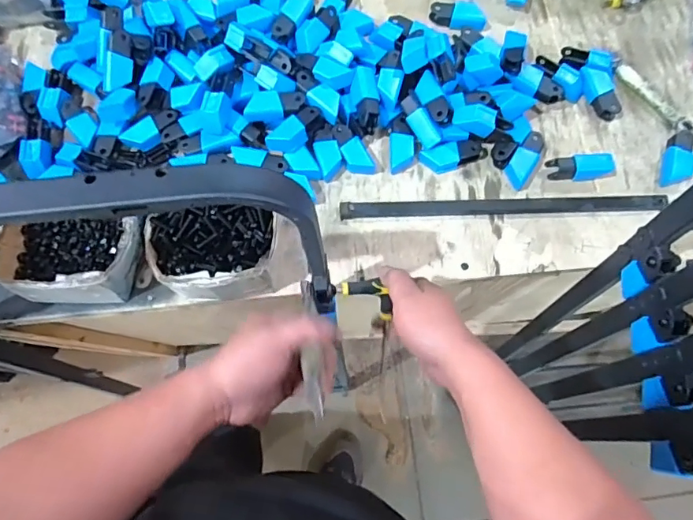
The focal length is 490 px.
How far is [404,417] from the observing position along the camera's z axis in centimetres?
130.4

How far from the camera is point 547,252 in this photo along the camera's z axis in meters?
0.66

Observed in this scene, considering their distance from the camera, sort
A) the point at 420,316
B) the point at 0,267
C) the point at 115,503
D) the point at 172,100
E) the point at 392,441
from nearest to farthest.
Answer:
1. the point at 115,503
2. the point at 420,316
3. the point at 0,267
4. the point at 172,100
5. the point at 392,441

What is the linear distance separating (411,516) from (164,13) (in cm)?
121.7

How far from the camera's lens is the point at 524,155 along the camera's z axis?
0.67 meters

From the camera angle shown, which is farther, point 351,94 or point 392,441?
point 392,441

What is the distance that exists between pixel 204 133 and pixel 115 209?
1.166 ft

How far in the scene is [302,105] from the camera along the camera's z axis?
67.2cm

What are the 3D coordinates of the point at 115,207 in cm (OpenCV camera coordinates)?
(-16.5, -3.8, 34.8)

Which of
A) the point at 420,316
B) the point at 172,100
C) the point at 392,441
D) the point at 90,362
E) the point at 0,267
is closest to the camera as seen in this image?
the point at 420,316

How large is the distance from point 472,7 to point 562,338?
539 millimetres

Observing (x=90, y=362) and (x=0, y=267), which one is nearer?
(x=0, y=267)

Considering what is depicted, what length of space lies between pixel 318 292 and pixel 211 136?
0.31 m

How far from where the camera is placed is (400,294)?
46.7cm

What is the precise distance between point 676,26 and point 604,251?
43.9 centimetres

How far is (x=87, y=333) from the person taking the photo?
88.7 cm

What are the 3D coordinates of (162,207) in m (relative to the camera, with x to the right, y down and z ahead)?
(-0.133, -0.039, 0.351)

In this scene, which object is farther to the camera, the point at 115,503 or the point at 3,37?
the point at 3,37

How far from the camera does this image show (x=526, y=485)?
0.34 m

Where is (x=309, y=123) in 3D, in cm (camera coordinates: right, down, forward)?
(-5.2, -19.2, 67.3)

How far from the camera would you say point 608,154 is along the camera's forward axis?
683mm

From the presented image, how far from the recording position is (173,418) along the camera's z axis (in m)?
0.39

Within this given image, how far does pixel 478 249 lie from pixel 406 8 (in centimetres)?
42.5
